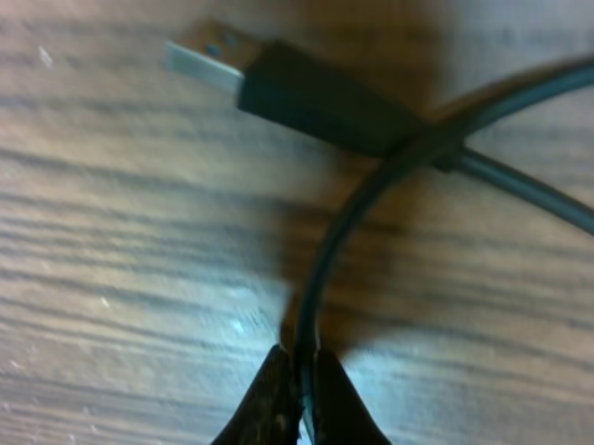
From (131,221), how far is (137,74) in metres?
0.03

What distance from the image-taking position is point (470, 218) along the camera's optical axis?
0.264ft

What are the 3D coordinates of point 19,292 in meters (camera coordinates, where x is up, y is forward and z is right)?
(-0.018, 0.103, -0.070)

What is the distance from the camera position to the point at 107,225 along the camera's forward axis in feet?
0.30

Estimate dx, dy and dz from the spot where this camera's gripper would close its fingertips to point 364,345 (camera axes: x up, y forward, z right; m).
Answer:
(0.005, 0.001, 0.013)

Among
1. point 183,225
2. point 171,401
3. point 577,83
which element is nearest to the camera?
point 577,83

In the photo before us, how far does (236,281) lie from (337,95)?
4.8 cm

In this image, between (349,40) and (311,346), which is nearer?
(349,40)

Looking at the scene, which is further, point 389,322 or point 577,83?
point 389,322

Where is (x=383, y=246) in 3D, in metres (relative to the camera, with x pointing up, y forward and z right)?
(-0.005, 0.085, 0.018)

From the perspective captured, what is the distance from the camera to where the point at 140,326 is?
0.337 ft

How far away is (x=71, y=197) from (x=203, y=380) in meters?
0.06

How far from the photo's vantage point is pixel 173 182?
86 millimetres

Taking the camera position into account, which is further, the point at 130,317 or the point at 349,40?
the point at 130,317

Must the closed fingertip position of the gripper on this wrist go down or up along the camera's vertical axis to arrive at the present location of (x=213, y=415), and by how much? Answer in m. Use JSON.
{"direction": "down", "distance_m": 0.020}

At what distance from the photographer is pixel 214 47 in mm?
74

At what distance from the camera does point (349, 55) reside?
7.1 centimetres

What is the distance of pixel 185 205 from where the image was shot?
3.45 inches

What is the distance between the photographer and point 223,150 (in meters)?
0.08

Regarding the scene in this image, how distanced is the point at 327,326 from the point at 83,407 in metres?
0.08

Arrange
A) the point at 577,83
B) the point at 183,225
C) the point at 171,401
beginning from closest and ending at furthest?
the point at 577,83, the point at 183,225, the point at 171,401

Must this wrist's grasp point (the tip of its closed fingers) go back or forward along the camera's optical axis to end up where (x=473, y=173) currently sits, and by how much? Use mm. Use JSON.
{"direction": "back", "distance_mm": 19}

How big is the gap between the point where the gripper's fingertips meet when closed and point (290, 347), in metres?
0.007

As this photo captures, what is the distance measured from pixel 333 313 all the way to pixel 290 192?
0.101ft

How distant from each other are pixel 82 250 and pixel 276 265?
0.152 ft

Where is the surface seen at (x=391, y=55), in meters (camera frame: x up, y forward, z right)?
(0.030, 0.070, 0.017)

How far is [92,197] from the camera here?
0.295 feet
